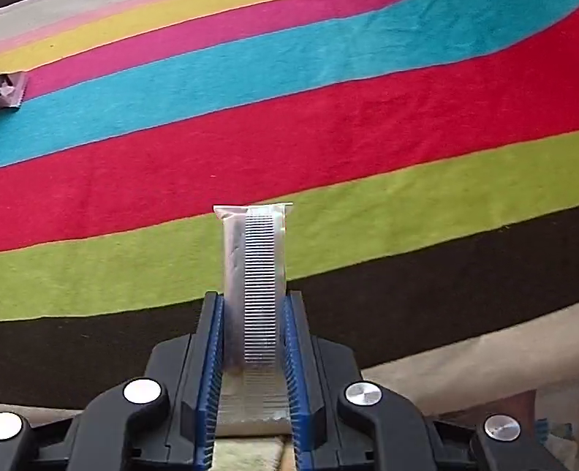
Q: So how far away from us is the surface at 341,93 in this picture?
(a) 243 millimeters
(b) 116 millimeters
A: (a) 243 millimeters
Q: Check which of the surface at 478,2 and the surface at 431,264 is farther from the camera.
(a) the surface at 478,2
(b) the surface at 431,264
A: (a) the surface at 478,2
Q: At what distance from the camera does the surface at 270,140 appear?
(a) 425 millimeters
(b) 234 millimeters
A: (b) 234 millimeters
